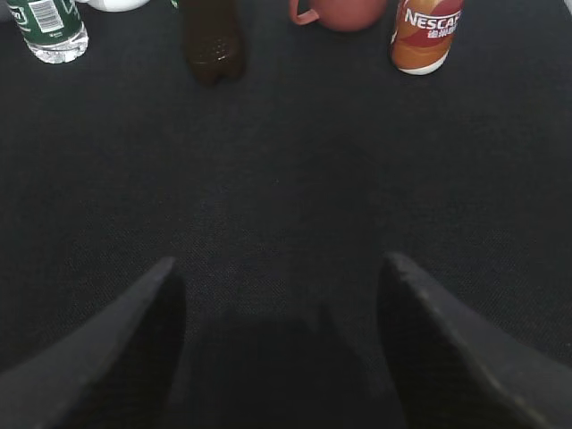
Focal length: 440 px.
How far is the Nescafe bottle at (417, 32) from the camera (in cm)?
37.4
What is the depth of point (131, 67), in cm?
41.0
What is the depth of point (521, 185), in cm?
32.2
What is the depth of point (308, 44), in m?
0.423
